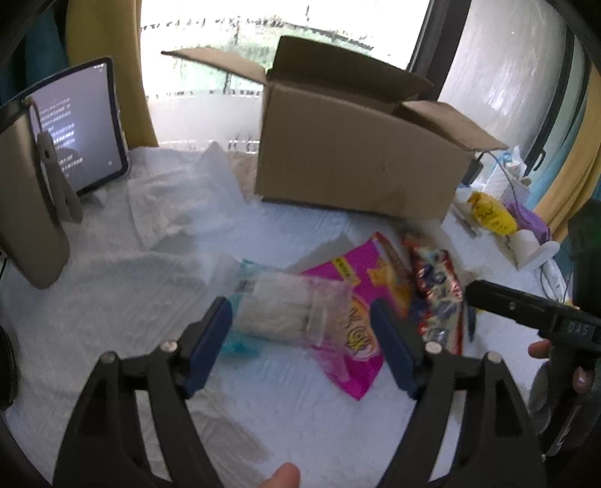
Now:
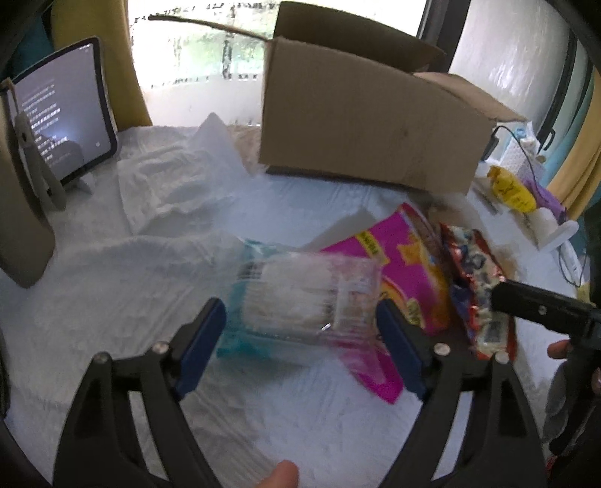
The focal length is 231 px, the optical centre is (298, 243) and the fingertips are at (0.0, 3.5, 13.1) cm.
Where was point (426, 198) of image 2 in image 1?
[403, 225]
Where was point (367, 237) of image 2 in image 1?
[342, 262]
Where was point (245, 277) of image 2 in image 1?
[240, 291]
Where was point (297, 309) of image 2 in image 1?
[281, 318]
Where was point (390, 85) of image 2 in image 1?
[371, 126]
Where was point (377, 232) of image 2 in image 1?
[351, 258]
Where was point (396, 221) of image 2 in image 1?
[368, 248]
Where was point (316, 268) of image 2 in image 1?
[298, 286]
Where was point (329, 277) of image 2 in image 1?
[307, 294]
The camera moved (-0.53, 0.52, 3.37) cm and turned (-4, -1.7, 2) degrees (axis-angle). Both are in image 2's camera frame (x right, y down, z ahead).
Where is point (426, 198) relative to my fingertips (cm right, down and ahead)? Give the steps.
Match in image 1: (403, 225)
Lens distortion: too large to triangulate
Depth by eye ≈ 23.4 cm
Right of the camera ≈ 14.9 cm
Down from the camera ≈ -5.2 cm
Offset = (right, down, depth) - fingertips = (14.9, -5.2, 23.4) - (0.0, 3.5, 13.1) = (14.9, -8.7, 10.3) cm
Would closing now pinch that exact spot? no
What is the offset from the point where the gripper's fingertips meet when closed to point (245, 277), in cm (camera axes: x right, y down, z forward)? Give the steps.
Match in image 1: (240, 291)
Lens distortion: small
With the camera's turn undone = (240, 291) rotated by (4, 1.7, -2) degrees = (249, 276)
Shift in x = 249 - 245 = 4 px, too small to triangulate
Depth by eye ≈ 11.5 cm
Right of the camera = (x - centre x) · depth / focal length = (245 - 298) · 11.5 / 231 = -2.6 cm
Down from the camera = (y - centre y) · depth / focal length = (277 - 243) · 11.5 / 231 = 1.7 cm
Offset = (right, down, depth) - fingertips = (-2.6, 1.7, 11.5) - (0.0, 3.5, 13.1) = (-2.6, -1.8, -1.6) cm
Would closing now pinch that exact spot? no
